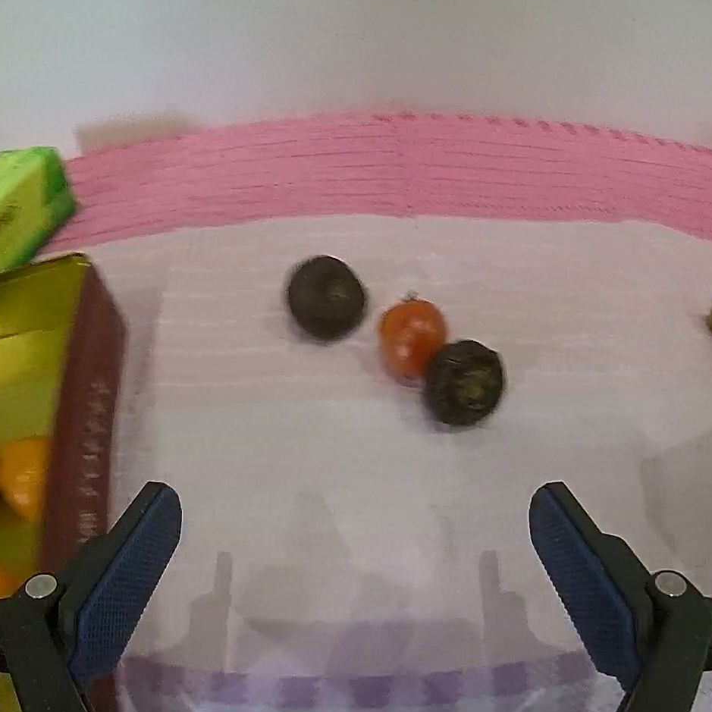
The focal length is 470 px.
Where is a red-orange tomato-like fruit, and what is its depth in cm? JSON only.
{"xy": [410, 326], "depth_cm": 19.9}
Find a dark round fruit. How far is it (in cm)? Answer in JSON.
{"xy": [465, 377], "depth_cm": 18.4}
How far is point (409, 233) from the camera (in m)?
0.274
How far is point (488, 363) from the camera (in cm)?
18.6
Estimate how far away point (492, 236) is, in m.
0.271
